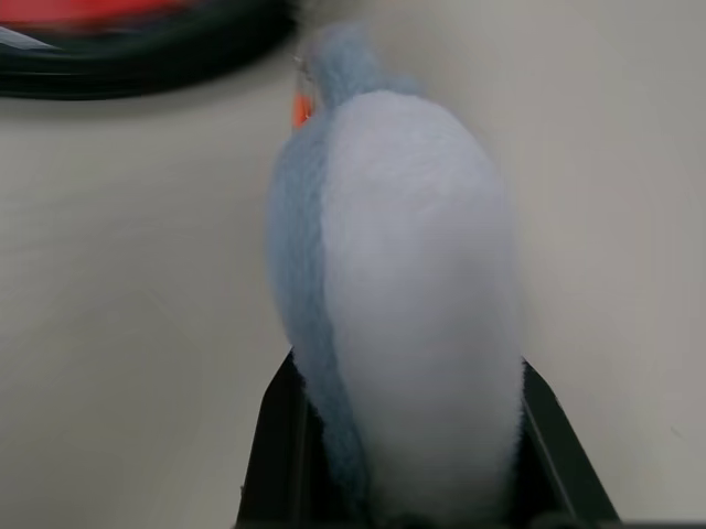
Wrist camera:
[INFO] fluff position in the image: (x=408, y=310)
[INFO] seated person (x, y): no seated person in view
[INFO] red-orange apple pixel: not found
